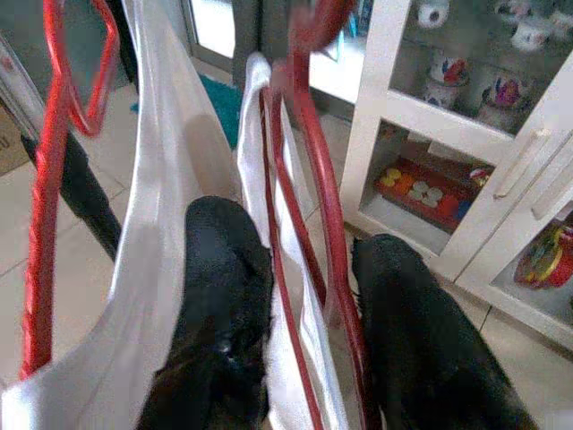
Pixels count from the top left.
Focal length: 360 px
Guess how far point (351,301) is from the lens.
0.083 m
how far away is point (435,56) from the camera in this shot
0.669 m
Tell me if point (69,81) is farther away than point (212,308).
yes
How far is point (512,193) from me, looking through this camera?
0.637 m
